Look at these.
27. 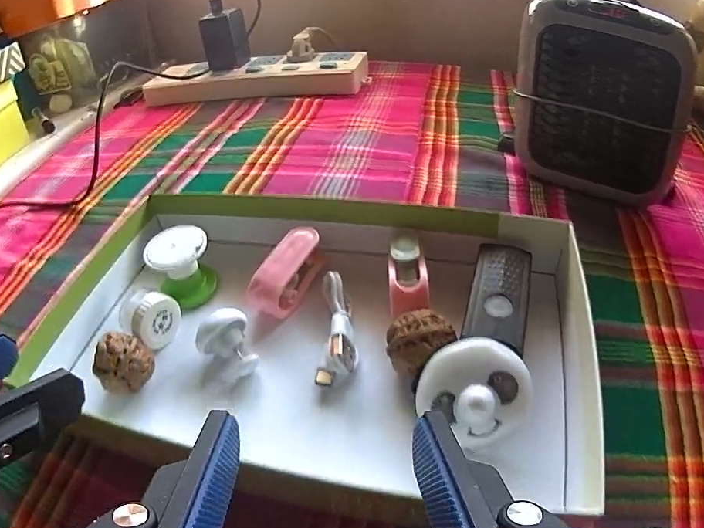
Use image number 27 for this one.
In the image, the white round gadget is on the right.
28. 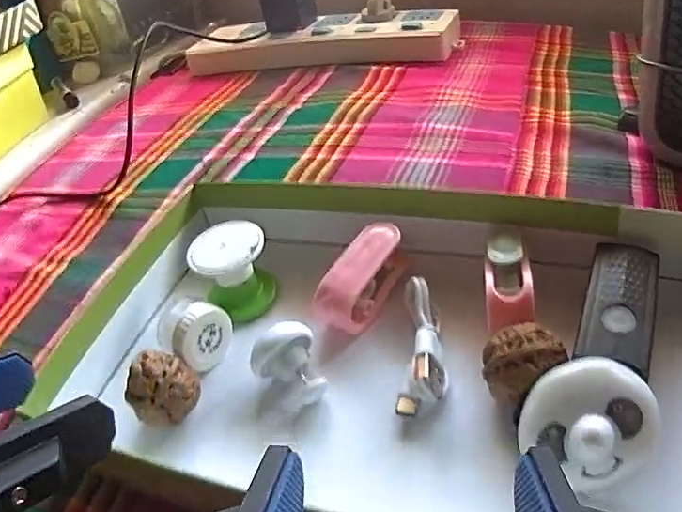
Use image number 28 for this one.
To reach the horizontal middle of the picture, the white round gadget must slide left.
